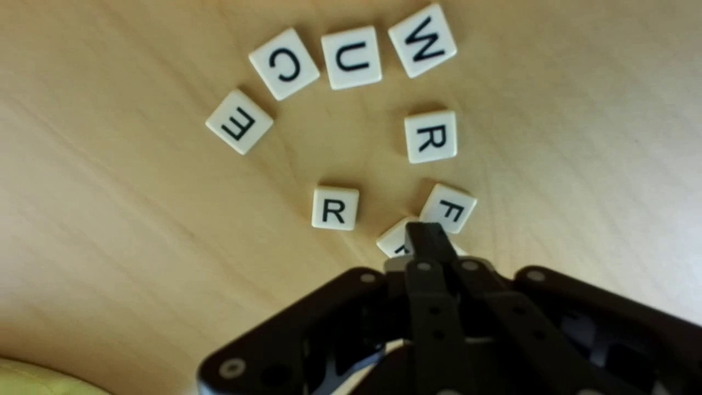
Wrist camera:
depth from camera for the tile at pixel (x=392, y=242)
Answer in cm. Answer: 17.7 centimeters
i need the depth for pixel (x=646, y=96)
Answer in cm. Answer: 15.5 centimeters
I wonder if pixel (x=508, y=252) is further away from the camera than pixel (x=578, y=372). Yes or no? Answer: Yes
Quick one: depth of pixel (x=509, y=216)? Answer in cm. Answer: 17.7 centimeters
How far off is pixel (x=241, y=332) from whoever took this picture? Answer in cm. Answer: 20.2 centimeters
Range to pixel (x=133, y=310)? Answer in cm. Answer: 19.3 centimeters
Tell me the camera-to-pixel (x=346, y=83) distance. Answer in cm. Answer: 14.5 centimeters
